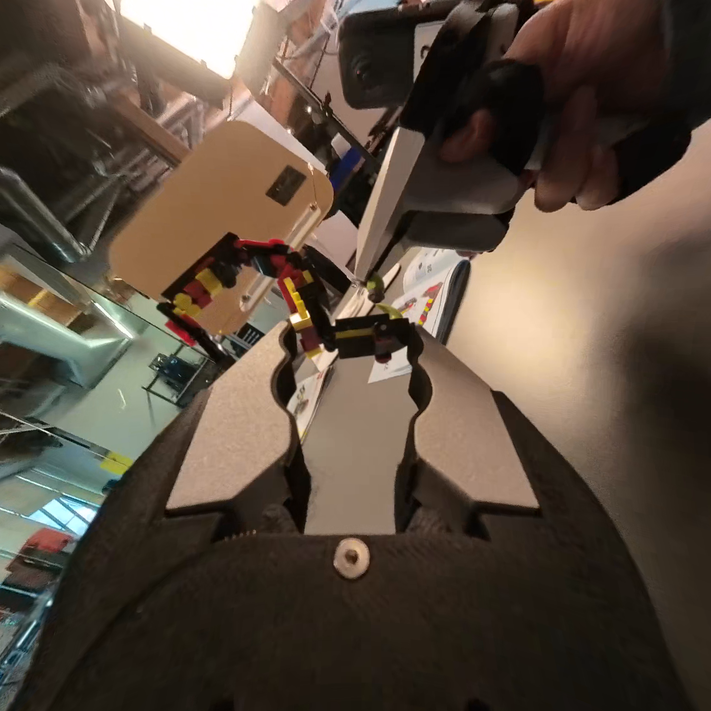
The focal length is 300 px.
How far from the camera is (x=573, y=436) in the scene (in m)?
0.133

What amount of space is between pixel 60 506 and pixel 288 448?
7241 millimetres

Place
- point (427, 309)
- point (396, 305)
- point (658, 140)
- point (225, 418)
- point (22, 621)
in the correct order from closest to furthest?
point (225, 418)
point (658, 140)
point (427, 309)
point (396, 305)
point (22, 621)

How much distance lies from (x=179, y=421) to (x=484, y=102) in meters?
0.161

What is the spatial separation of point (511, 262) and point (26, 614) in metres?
4.606

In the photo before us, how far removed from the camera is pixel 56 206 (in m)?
2.621

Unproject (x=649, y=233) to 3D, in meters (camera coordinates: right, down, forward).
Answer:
(0.160, -0.066, 0.162)

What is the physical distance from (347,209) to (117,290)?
3.844 metres

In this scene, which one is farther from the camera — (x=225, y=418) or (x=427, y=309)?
(x=427, y=309)

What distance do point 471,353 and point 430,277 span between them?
6.23 inches

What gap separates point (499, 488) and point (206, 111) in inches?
211.63

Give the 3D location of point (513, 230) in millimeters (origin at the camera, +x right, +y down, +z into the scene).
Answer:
(147, -116, 278)

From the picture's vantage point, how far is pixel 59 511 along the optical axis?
4.850m

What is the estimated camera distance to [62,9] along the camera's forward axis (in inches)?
78.47

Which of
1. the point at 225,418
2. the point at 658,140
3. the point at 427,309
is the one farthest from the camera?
the point at 427,309

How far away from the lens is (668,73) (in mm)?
118

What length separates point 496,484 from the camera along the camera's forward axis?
0.066 meters

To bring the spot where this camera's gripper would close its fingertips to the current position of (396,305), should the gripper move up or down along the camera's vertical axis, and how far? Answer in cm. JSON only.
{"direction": "up", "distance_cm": 4.6}

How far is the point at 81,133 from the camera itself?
2.556 metres

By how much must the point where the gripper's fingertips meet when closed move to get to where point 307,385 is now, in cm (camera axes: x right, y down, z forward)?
(-7.7, 6.4, 32.9)

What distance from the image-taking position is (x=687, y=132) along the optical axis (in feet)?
0.421

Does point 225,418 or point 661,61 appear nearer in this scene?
point 225,418

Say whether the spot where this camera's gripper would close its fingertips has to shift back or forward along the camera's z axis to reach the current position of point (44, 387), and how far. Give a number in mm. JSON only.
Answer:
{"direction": "forward", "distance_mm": 4611}

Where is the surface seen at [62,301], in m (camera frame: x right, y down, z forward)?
(-4.201, -0.767, 4.276)

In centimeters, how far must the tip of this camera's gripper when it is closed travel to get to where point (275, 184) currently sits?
47.4

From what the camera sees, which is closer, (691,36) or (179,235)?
(691,36)

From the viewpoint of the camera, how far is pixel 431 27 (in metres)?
0.169
